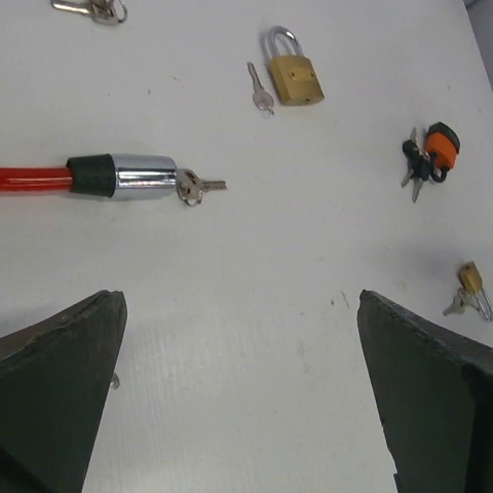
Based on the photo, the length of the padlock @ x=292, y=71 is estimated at 7.5 cm.
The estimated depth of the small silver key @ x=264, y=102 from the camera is 33.6 cm.
